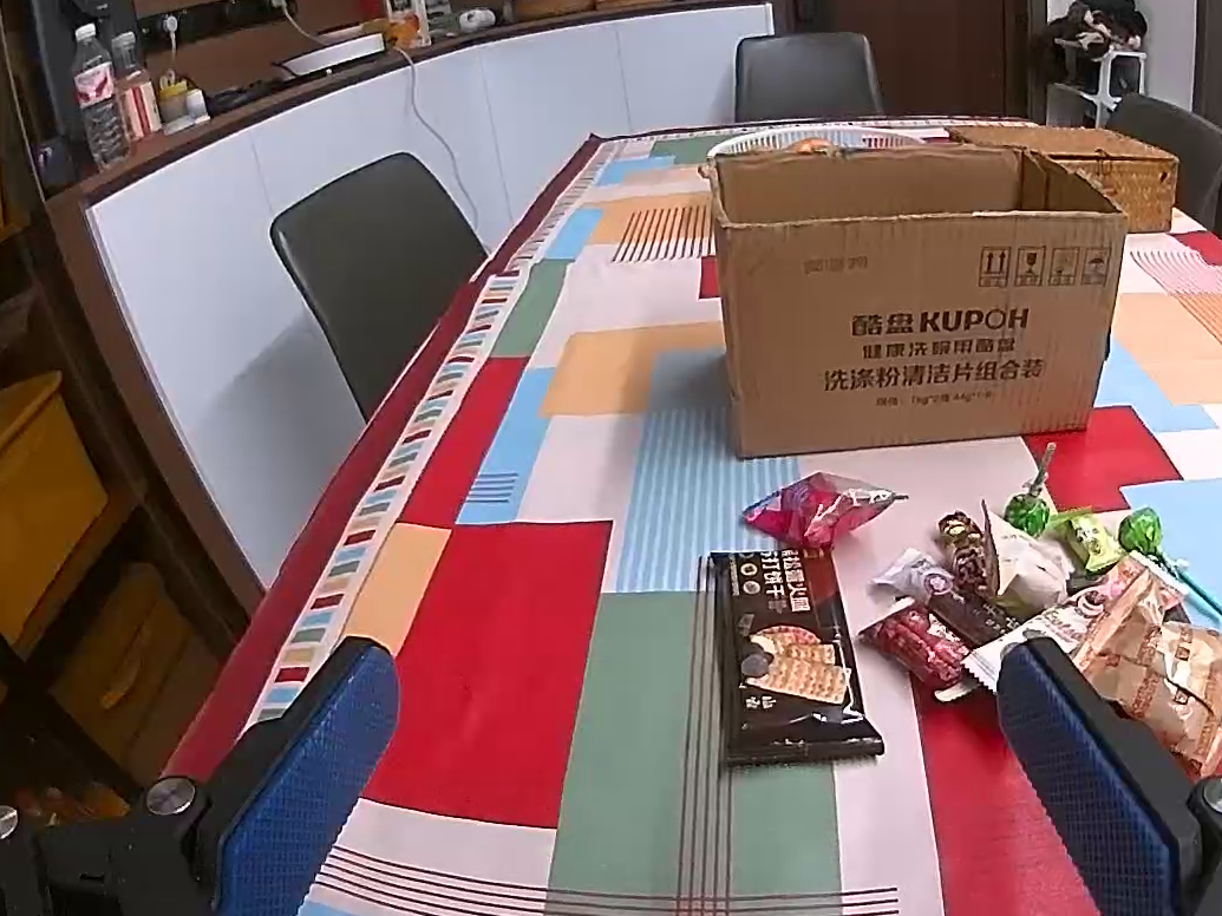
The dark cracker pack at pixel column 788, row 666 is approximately 57 millimeters in width.
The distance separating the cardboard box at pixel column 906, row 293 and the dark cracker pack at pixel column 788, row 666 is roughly 201 millimeters.
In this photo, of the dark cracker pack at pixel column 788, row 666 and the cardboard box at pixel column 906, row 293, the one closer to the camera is the dark cracker pack.
